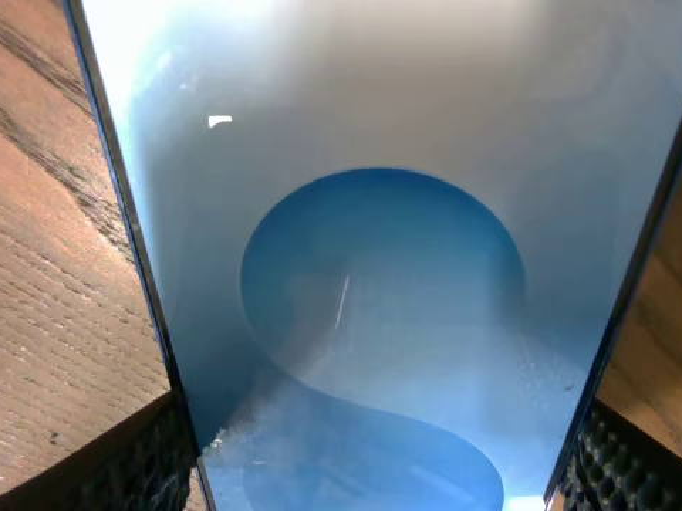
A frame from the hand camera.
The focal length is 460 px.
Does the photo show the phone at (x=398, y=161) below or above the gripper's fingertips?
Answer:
above
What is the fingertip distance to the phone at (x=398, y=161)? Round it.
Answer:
approx. 6 cm
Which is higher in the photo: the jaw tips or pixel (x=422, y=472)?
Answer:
the jaw tips
